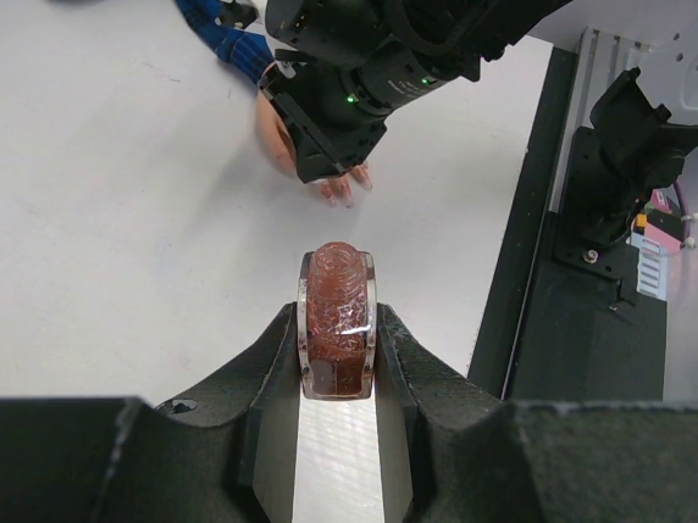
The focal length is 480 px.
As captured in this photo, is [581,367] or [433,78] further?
[581,367]

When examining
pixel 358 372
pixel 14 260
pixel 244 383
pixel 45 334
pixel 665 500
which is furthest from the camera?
pixel 14 260

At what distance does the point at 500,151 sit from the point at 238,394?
52.8 centimetres

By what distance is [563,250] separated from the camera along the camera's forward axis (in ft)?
1.564

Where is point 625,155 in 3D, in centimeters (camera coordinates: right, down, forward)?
(23.9, -9.2, 41.1)

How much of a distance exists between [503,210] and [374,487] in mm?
305

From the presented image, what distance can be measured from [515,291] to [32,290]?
44.6 centimetres

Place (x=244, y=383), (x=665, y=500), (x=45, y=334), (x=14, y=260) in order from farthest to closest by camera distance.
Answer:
1. (x=14, y=260)
2. (x=45, y=334)
3. (x=244, y=383)
4. (x=665, y=500)

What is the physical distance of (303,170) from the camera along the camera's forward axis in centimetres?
43.9

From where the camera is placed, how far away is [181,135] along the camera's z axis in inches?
20.38

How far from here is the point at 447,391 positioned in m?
0.083

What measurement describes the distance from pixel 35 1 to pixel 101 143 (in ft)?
0.874

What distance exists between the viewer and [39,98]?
0.527 m

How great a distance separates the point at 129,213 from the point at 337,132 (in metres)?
0.235

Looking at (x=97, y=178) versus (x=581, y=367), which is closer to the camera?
(x=581, y=367)

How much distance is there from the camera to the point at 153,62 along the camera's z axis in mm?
567

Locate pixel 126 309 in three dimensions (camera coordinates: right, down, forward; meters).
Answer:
(-0.197, 0.042, 0.419)

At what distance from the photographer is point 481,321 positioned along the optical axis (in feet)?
1.467

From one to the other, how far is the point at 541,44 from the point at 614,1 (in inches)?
4.12

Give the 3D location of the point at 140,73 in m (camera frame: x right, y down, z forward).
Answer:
(-0.246, -0.222, 0.558)

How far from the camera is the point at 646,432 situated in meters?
0.033

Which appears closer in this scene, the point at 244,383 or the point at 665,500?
the point at 665,500

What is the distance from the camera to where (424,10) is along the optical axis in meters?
0.252
